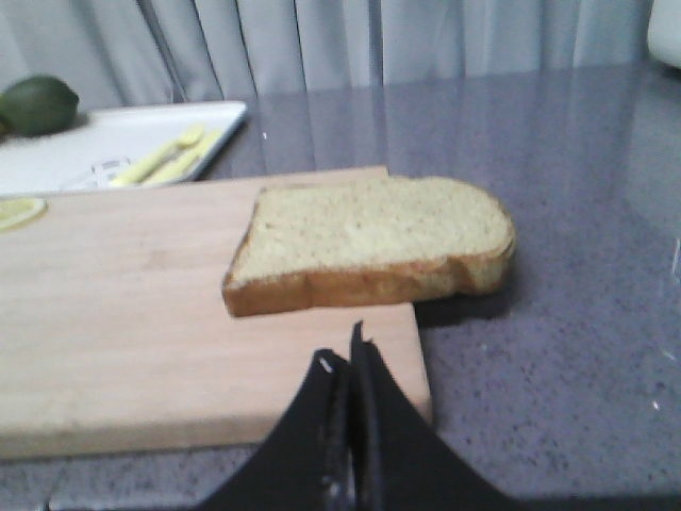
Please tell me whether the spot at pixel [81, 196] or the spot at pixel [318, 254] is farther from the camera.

the spot at pixel [81, 196]

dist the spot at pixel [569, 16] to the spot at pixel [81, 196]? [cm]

62.9 cm

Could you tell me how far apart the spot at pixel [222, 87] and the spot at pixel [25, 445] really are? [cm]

62.3 cm

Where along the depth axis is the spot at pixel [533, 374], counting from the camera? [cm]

21.9 cm

